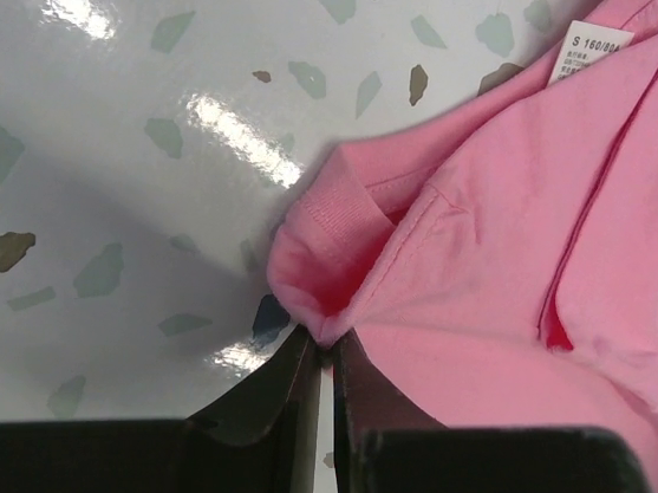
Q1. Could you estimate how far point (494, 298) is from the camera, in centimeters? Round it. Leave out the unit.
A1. 18

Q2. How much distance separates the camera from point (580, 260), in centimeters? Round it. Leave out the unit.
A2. 20

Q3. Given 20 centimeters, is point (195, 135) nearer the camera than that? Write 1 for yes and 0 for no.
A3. 1

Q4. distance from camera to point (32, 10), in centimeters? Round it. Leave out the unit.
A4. 11

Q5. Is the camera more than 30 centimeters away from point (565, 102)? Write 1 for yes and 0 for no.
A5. 0

